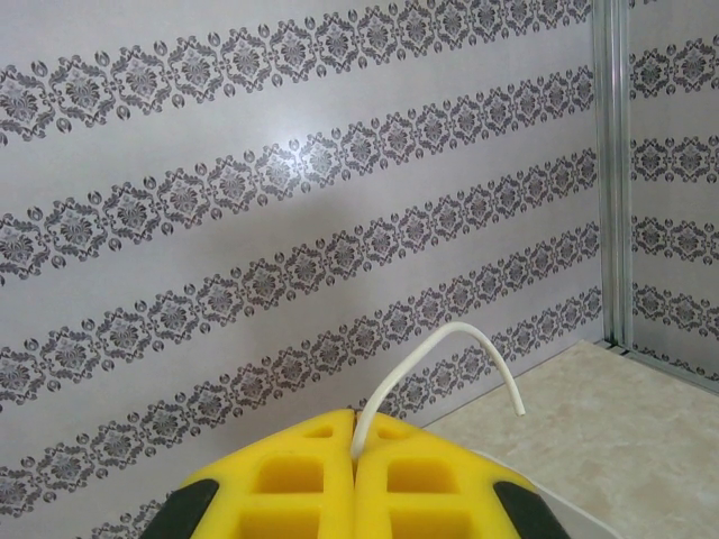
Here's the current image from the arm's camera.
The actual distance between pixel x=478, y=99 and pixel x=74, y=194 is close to 21.6 inches.
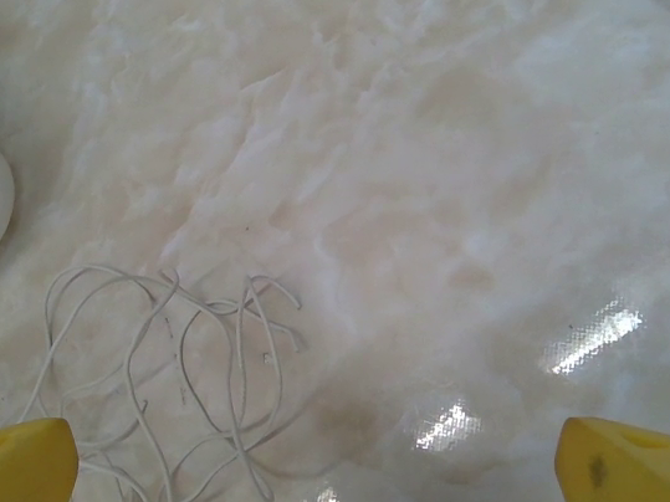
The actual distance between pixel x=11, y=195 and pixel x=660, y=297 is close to 11.3 inches.
